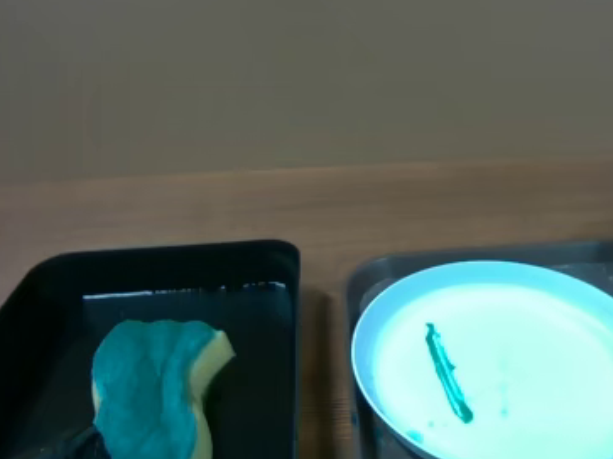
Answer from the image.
How far does the TCP still need to travel forward to reach the level of the black tub at 265,395? Roughly is fine. Say it as you would aloud.
Answer: seven inches
Find a sponge and give the pixel.
Answer: 156,410
